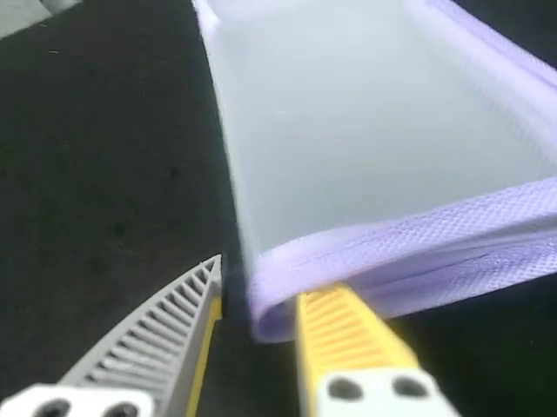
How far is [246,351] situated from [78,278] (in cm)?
9.1

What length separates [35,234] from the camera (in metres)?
0.21

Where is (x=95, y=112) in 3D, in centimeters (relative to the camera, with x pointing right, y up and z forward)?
(-11.3, 5.9, 25.9)

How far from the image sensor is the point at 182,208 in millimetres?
207

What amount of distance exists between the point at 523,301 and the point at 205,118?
0.611ft

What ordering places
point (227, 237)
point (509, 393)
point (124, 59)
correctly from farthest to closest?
point (124, 59) → point (227, 237) → point (509, 393)

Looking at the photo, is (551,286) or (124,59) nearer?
(551,286)

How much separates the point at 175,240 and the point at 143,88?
12.2cm

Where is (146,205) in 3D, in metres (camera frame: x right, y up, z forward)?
(-0.065, -0.001, 0.212)

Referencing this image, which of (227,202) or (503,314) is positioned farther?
(227,202)

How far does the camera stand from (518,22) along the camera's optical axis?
0.804 feet

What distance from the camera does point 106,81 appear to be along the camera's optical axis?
277 millimetres

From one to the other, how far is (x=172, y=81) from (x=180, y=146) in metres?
0.06

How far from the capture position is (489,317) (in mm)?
157

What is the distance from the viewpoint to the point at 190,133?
0.776ft

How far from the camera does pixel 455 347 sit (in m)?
0.15

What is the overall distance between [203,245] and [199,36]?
0.17m

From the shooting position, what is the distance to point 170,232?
0.658 ft

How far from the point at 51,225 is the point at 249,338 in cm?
12.7

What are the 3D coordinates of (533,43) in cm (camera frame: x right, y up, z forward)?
(15.6, 9.4, 23.3)

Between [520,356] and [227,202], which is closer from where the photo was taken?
[520,356]

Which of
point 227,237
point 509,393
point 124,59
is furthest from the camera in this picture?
point 124,59

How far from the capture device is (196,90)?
257 millimetres
